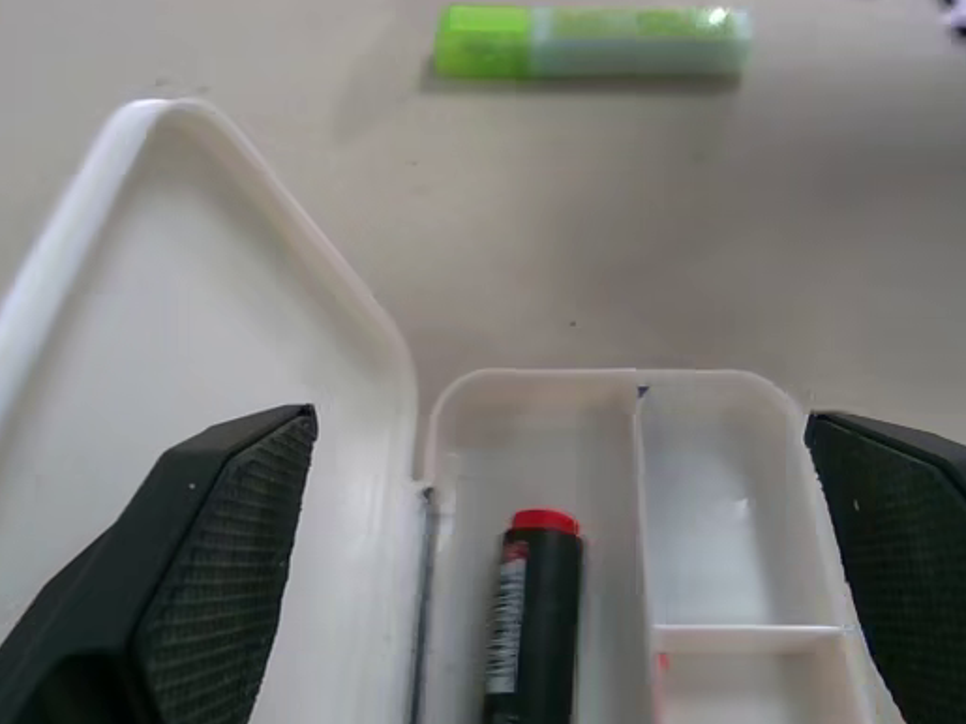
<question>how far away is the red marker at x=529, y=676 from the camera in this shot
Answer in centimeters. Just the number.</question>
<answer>15.3</answer>
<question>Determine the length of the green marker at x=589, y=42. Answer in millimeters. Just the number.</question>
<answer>116</answer>
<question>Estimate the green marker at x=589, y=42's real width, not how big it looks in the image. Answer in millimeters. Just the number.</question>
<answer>26</answer>
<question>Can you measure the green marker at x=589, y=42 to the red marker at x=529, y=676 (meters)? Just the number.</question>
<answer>0.224</answer>
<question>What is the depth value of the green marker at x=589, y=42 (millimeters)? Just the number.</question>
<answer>273</answer>
